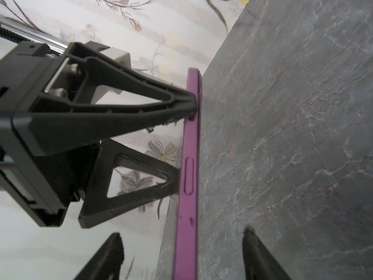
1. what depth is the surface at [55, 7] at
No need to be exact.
Depth: 482 millimetres.
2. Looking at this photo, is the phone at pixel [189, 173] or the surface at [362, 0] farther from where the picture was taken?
The farther one is the surface at [362, 0].
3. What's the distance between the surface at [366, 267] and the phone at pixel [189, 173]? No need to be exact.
100 millimetres
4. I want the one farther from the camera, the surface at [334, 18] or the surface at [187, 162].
My answer is the surface at [334, 18].
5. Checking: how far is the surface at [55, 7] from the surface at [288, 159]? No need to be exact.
Estimated: 609 millimetres.
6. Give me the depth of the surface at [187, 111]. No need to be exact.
The depth is 111 millimetres.
